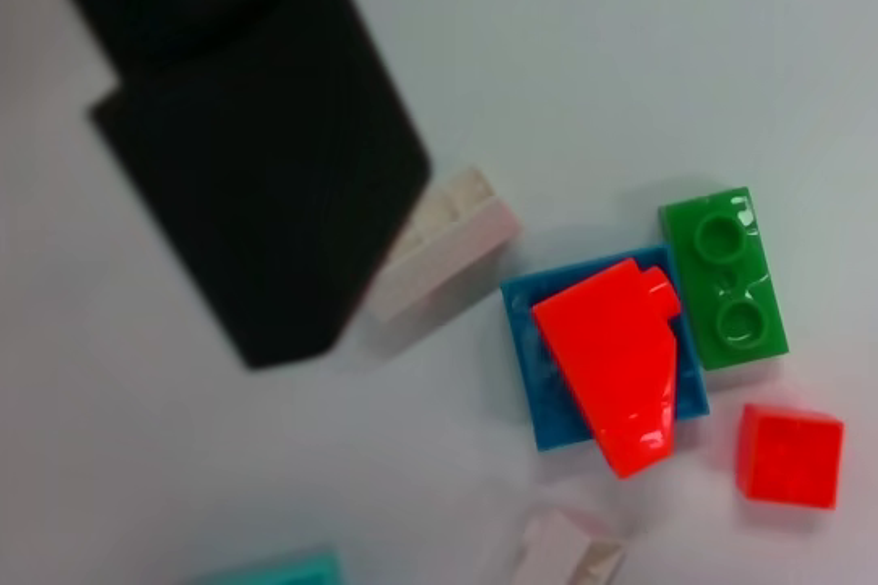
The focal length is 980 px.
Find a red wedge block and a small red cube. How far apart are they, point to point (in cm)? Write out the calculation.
Red wedge block: at (618, 363), depth ~ 16.4 cm
Small red cube: at (789, 457), depth ~ 17.7 cm
Offset in the image plane ~ 3.7 cm
Depth offset = 17.7 - 16.4 = 1.3 cm
Total distance = sqrt(offset in the image plane**2 + depth offset**2) = sqrt(3.7**2 + 1.3**2) = 3.9 cm
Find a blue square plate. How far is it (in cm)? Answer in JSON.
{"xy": [530, 360], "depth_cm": 18.1}
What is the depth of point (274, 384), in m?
0.193
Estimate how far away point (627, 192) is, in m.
0.191
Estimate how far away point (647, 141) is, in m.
0.191
